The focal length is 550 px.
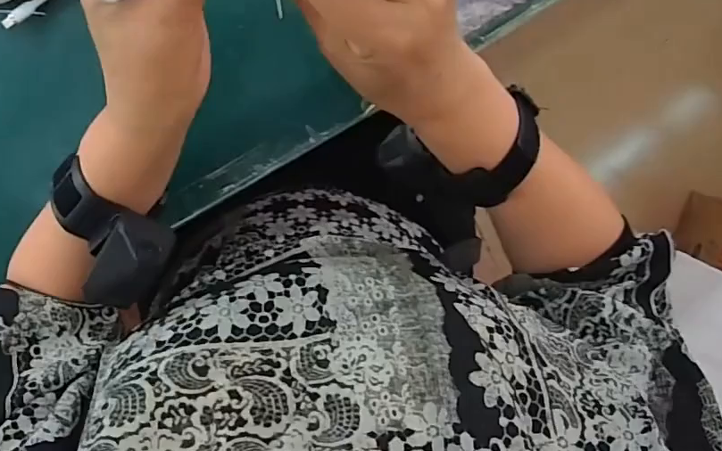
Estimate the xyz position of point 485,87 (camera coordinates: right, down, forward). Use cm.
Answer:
(7.1, -7.2, 29.0)

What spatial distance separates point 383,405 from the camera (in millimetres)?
252

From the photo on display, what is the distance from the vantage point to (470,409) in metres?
0.236

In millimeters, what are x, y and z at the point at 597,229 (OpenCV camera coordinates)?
(159, 7, 341)

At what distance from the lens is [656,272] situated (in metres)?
0.335

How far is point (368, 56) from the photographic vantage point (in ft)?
0.756

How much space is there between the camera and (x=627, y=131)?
243.7cm

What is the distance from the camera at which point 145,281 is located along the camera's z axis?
264mm

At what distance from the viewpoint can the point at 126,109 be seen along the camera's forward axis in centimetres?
25.0

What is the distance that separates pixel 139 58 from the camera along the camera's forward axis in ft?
0.763

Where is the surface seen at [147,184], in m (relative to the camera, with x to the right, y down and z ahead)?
(-0.116, -0.022, 0.284)

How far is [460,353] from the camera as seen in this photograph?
0.258 metres
